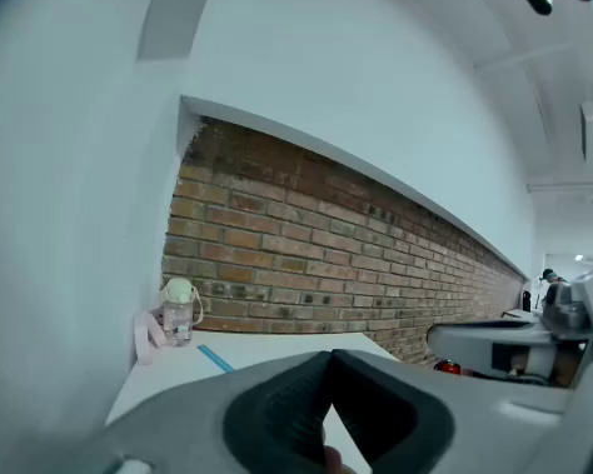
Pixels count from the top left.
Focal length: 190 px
What's the camera depth reading for the spot at (360, 267)?
Around 77.2 centimeters.
Tell me how far into the scene the spot at (289, 279) sits, measured from the camera.
It's about 67.4 centimeters away.
Does the spot at (314, 158) lie farther from the camera than the spot at (217, 269)?
yes
Depth estimate for the spot at (244, 238), please.
Maybe 62.7 centimeters.
